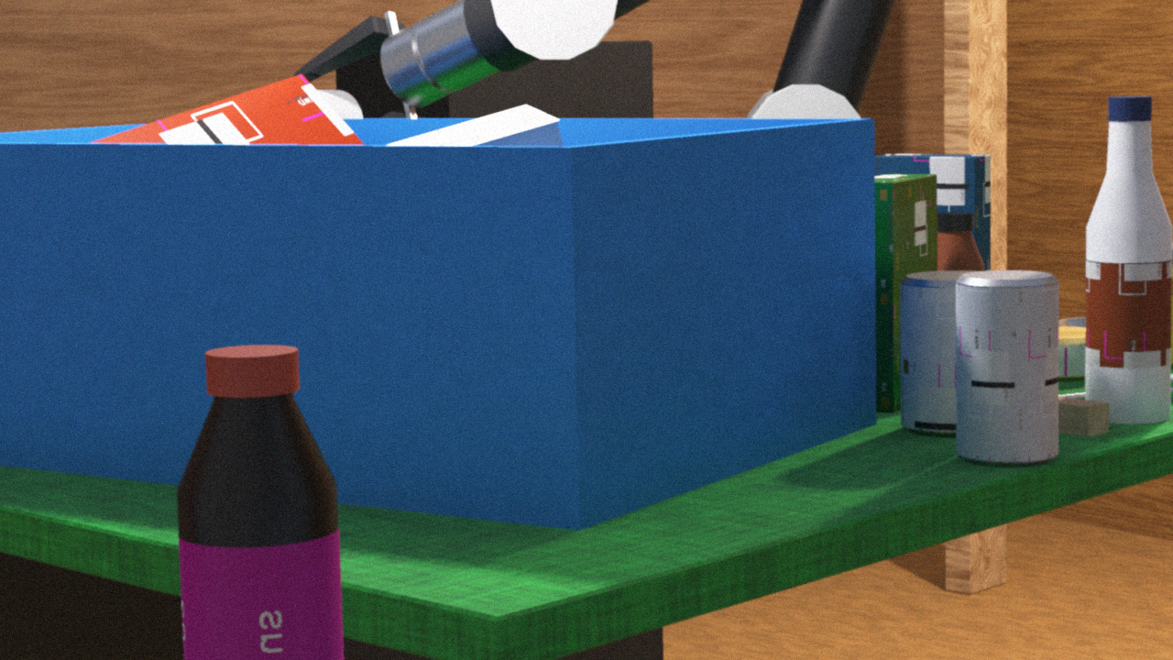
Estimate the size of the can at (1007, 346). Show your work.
True size ≈ 12.6 cm
Edges: (1007, 270), (1007, 467)
Size in pixels = 467 - 270 = 197 px
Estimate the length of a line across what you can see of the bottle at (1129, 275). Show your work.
True size ≈ 23.1 cm
Edges: (1129, 96), (1129, 423)
Size in pixels = 423 - 96 = 327 px
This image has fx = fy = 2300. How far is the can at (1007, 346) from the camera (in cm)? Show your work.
Distance from the camera = focal length × true size / size in pixels = 2300 × 12.6 / 197 = 147.1 cm
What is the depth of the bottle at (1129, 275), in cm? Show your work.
Distance from the camera = focal length × true size / size in pixels = 2300 × 23.1 / 327 = 162.5 cm
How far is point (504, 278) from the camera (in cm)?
133.1
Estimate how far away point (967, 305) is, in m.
1.483
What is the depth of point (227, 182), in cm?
143.4
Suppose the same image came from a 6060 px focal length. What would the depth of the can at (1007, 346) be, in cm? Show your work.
Distance from the camera = focal length × true size / size in pixels = 6060 × 12.6 / 197 = 387.6 cm
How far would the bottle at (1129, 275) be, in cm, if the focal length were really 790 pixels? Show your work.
Distance from the camera = focal length × true size / size in pixels = 790 × 23.1 / 327 = 55.8 cm
